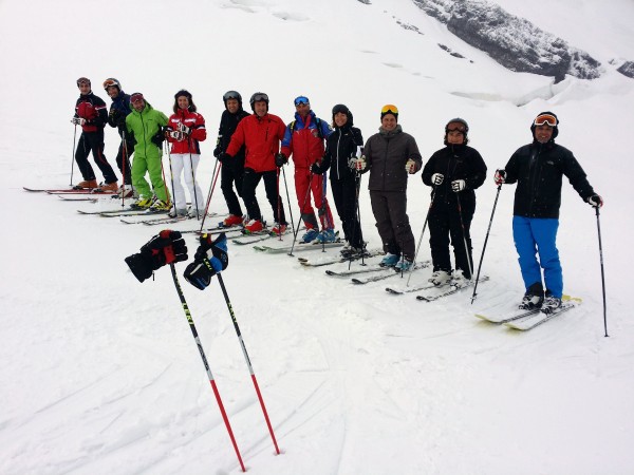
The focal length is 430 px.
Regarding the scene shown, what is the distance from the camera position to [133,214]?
7.95 meters

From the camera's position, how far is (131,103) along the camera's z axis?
7.84 m

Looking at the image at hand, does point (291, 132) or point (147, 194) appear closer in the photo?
point (291, 132)

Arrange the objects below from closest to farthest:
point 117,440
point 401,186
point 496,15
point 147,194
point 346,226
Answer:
point 117,440
point 401,186
point 346,226
point 147,194
point 496,15

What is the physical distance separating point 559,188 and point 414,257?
200 centimetres

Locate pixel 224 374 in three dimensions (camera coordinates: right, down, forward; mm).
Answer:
(-719, 1064, 3320)

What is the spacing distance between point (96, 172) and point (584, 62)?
2941 cm

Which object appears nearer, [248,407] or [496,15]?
[248,407]

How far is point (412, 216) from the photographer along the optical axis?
944cm

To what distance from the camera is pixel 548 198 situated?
4.66m

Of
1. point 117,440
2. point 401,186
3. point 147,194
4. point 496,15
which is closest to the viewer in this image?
point 117,440

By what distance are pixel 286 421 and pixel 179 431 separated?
2.28ft

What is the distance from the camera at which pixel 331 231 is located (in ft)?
23.8

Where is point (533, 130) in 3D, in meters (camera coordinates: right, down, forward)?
(2.38, -1.18, 4.71)

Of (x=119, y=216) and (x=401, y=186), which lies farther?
(x=119, y=216)

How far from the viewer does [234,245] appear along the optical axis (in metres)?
6.90

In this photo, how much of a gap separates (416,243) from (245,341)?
15.7 feet

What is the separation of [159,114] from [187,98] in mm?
806

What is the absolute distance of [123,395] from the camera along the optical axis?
2.98m

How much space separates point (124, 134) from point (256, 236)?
13.1 ft

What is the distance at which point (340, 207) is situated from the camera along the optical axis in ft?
23.0

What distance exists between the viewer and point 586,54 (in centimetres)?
2772

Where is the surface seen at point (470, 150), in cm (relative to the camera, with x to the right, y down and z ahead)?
(194, -110, 539)
